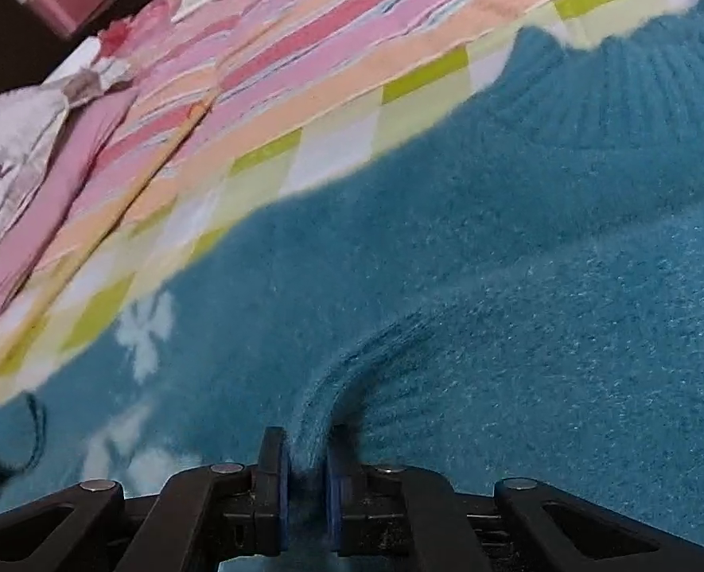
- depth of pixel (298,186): 12.1 in
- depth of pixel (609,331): 5.6 in
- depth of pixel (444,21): 13.8 in
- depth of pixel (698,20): 7.4 in
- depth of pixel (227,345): 8.4 in
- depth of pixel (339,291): 7.9 in
